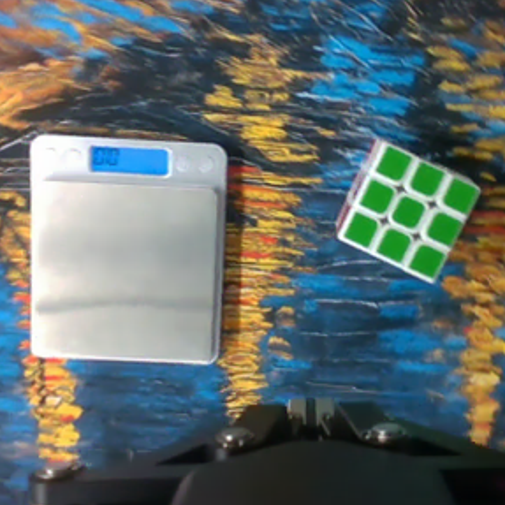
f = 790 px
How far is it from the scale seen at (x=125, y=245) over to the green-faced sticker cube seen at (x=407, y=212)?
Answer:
0.158 meters
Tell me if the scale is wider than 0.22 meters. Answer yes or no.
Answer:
no
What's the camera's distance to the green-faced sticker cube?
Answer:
0.400 meters
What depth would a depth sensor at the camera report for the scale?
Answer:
0.440 meters
